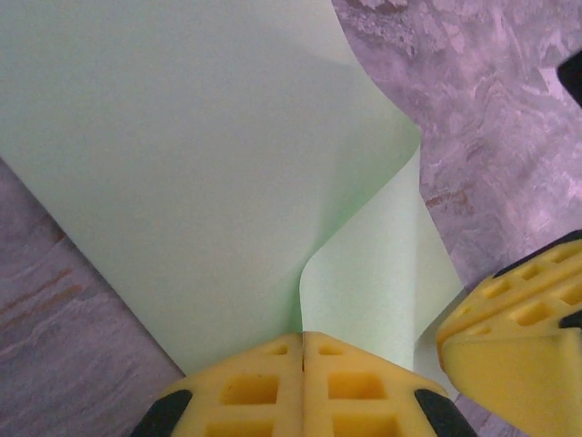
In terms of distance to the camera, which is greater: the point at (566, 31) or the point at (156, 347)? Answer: the point at (566, 31)
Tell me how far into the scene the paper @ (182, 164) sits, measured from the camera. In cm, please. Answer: 8.0 centimetres
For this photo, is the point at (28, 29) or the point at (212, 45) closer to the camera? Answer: the point at (28, 29)
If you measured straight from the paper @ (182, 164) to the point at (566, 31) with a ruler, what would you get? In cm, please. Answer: 28.2 centimetres
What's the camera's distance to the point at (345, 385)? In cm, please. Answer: 7.2 centimetres
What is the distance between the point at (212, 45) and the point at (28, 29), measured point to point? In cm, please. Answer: 3.7 centimetres
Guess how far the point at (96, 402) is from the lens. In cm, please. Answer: 6.9 centimetres
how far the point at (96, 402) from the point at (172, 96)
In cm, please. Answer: 6.5 centimetres
